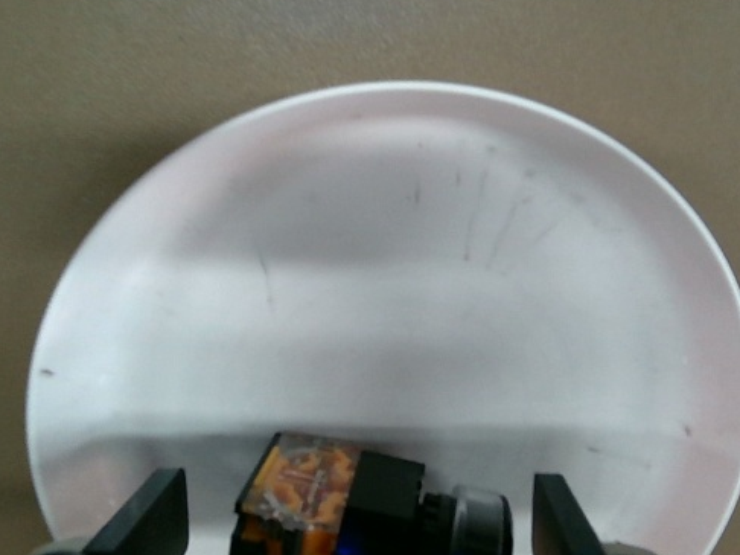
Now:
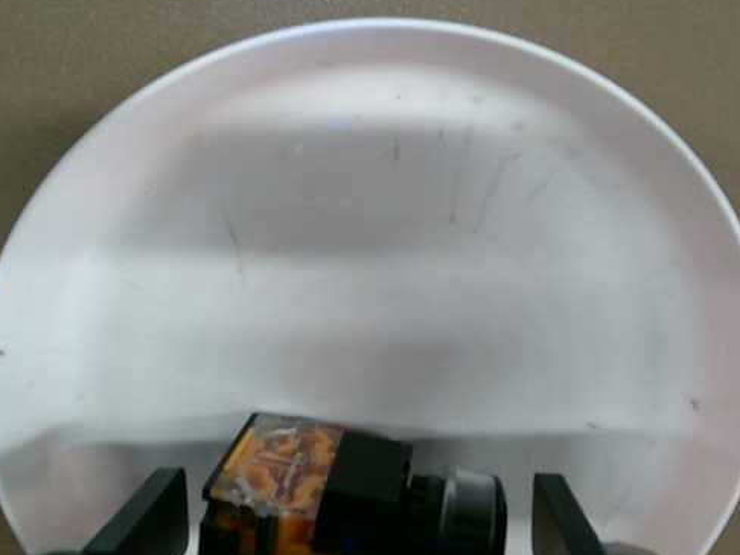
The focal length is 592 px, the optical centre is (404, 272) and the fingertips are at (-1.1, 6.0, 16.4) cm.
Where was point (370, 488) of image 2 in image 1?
[386, 505]
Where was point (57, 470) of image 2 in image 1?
[92, 473]
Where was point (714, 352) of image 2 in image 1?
[706, 377]
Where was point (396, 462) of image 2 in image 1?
[410, 481]
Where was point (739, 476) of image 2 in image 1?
[731, 486]
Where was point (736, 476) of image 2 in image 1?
[728, 486]
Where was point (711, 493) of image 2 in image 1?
[706, 502]
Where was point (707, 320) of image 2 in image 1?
[699, 350]
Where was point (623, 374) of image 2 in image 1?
[621, 395]
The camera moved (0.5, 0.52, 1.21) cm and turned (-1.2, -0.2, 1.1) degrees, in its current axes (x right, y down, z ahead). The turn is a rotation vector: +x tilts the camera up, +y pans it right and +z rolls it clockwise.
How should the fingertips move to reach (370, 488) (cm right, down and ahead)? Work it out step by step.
Match in image 1: (386, 505)
Lens distortion: small
Corrected for the turn = (386, 505) rotated by (1.2, 0.2, -1.1) degrees = (393, 491)
Parallax in x = 393 - 370 = 23 px
Pixels from centre = 393 - 404 = -11 px
Depth = (focal length · move right - pixels from centre · move ahead) / parallax = (592 · 0.5 - (-11) · 1.21) / 23 = (296 - (-13.31)) / 23 = 309.31 / 23 = 13.4 cm
Right of the camera = (x - centre x) · depth / focal length = (370 - 404) · 13.4 / 592 = -0.8 cm
Down from the camera = (y - centre y) · depth / focal length = (488 - 272) · 13.4 / 592 = 4.9 cm
From the fingertips = (right, down, depth) - fingertips = (-0.8, 4.9, 13.4) - (-1.1, 6.0, 16.4) = (0.3, -1.1, -3.0) cm
Between the fingers? maybe
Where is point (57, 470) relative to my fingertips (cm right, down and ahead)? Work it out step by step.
Match in image 1: (92, 473)
Lens distortion: small
Corrected for the turn = (92, 473) rotated by (1.2, 0.2, -1.1) degrees = (101, 465)
Parallax in x = 101 - 57 = 44 px
Pixels from centre = 101 - 404 = -303 px
Depth = (focal length · move right - pixels from centre · move ahead) / parallax = (592 · 0.5 - (-303) · 1.21) / 44 = (296 - (-366.63)) / 44 = 662.63 / 44 = 15.1 cm
Right of the camera ≈ -9.0 cm
Down from the camera ≈ 5.1 cm
From the fingertips = (right, down, depth) - fingertips = (-9.0, 5.1, 15.1) - (-1.1, 6.0, 16.4) = (-7.9, -0.9, -1.3) cm
Between the fingers? no
